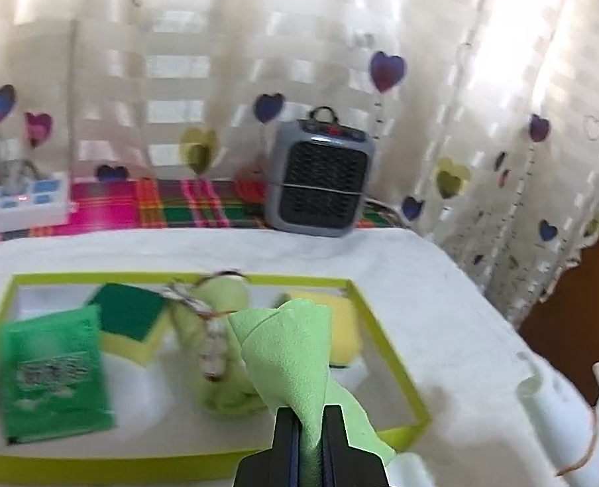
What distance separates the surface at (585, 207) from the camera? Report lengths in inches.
Roughly 29.5 inches from the viewpoint.
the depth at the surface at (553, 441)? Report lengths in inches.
Its depth is about 5.6 inches.
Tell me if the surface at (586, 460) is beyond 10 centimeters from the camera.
yes
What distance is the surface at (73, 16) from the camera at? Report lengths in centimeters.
Estimated at 37.2 centimeters.
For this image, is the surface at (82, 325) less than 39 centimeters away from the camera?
yes
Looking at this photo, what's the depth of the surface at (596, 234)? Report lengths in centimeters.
Depth: 79.6 centimeters.
